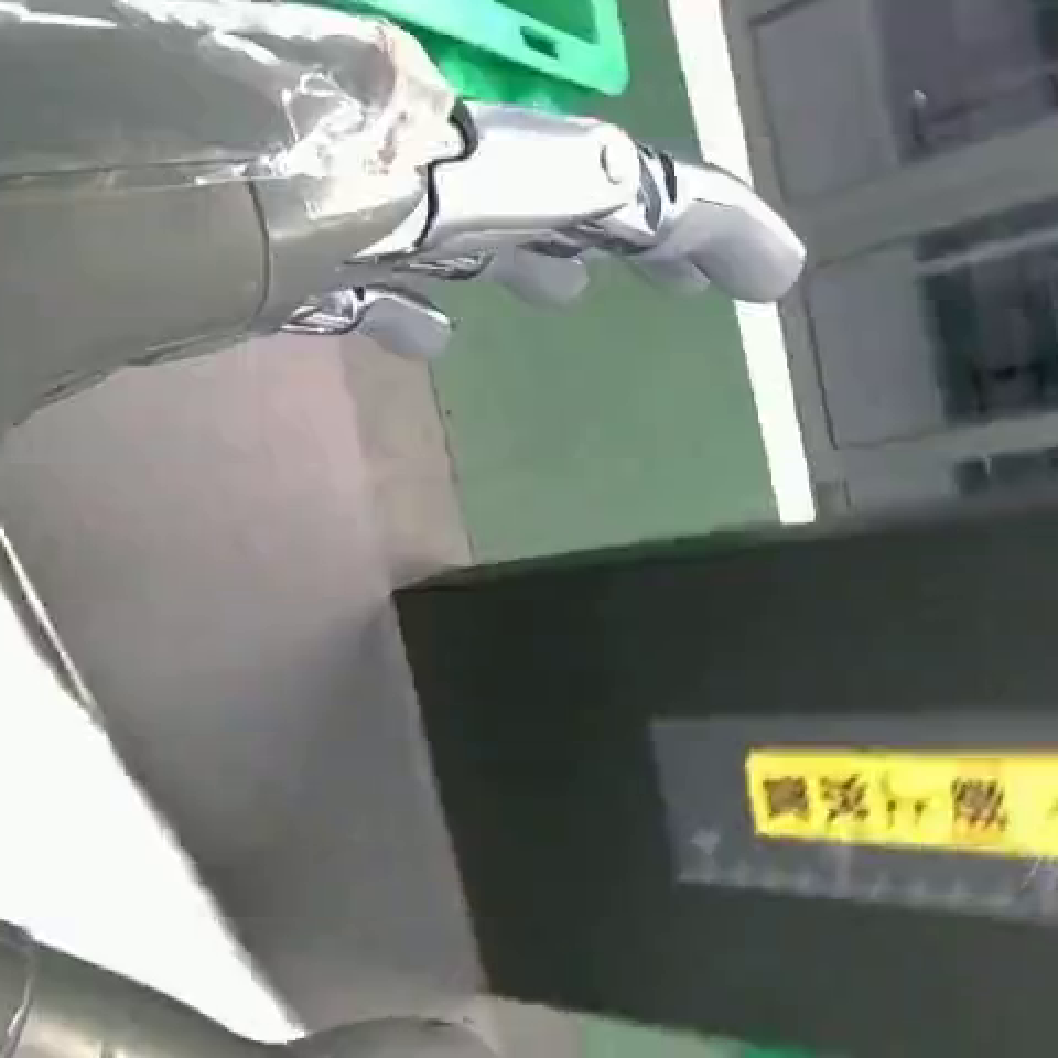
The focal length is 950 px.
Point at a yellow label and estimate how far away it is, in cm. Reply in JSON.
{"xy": [1034, 805], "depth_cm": 21.2}
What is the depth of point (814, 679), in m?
0.238
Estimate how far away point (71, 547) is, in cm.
22.7
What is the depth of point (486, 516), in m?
0.371
